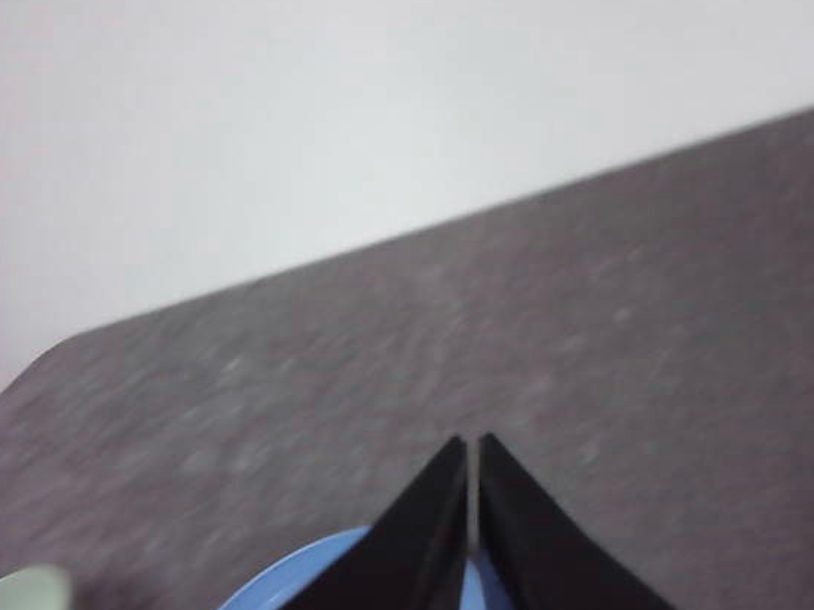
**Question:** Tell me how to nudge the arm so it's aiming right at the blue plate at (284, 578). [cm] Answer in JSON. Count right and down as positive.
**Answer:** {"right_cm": -10.8, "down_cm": 22.3}

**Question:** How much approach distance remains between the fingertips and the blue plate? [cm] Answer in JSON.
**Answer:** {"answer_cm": 20.3}

